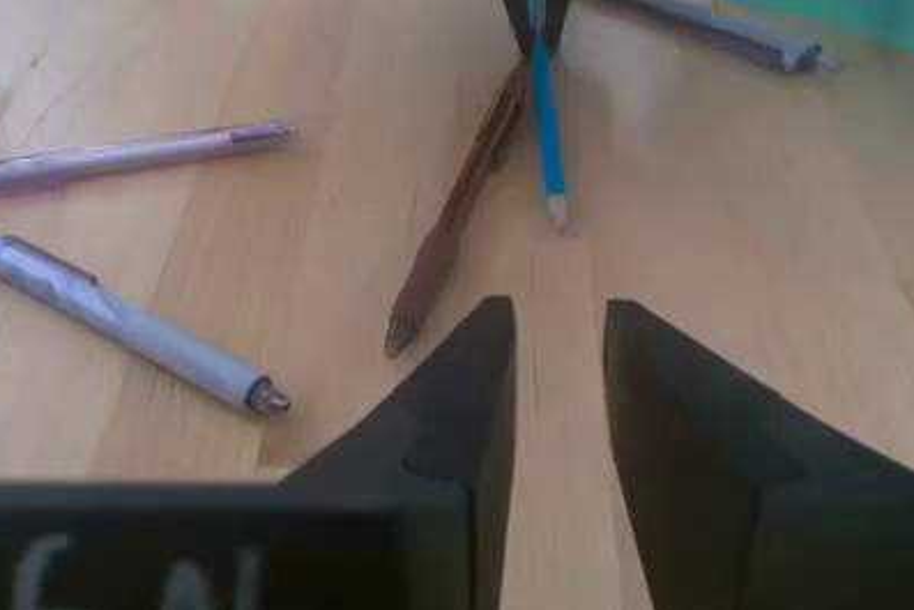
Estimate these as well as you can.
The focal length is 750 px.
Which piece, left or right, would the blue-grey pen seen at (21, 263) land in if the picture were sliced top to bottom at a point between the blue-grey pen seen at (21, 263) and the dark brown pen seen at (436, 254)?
Left
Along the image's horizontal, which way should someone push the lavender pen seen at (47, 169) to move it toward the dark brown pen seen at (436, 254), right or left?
Right
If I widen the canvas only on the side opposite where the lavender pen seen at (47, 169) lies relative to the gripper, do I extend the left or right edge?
Right
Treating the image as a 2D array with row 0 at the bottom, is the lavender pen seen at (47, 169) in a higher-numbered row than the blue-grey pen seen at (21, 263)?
Yes
